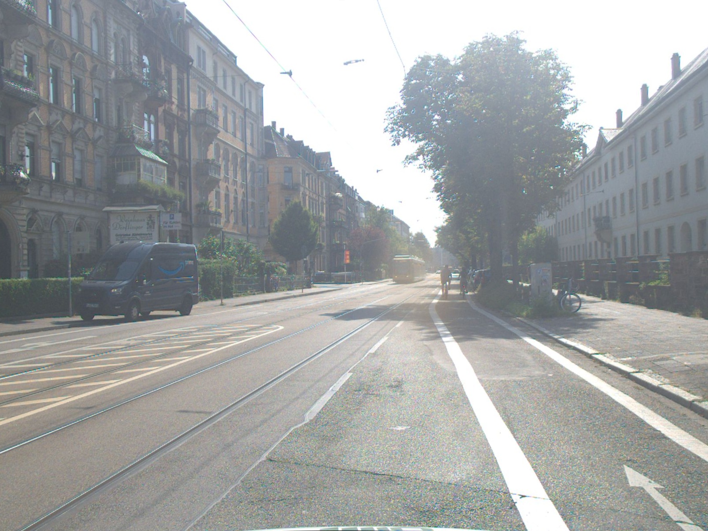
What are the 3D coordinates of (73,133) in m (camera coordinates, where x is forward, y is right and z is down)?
(37.22, -14.77, -6.60)

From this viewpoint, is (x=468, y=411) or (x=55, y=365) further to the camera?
(x=55, y=365)

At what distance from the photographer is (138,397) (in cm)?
885

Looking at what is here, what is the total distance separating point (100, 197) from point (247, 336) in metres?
26.4

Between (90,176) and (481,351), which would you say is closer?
(481,351)

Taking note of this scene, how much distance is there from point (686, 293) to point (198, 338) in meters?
13.9

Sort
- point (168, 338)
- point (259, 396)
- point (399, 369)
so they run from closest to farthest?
point (259, 396), point (399, 369), point (168, 338)

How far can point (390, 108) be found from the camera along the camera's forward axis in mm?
37767

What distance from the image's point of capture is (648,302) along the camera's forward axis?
2367cm

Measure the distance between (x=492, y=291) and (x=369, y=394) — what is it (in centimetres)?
2351

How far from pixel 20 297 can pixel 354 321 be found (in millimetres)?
11275

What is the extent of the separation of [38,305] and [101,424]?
18977mm

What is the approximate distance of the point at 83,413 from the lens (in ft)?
26.1

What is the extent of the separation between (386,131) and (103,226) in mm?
16996

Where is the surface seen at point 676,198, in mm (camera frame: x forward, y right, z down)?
(40475, 18108, -3618)

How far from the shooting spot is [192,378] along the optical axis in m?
10.3

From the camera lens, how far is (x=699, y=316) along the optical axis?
17916 mm

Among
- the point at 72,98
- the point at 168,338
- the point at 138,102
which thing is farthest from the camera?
the point at 138,102

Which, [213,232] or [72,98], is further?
[213,232]

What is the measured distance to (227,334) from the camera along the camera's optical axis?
17884 mm

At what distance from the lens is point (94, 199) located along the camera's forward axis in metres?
39.5

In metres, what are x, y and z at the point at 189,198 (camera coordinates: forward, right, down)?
(53.87, -12.46, -4.88)

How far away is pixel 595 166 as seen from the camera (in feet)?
207
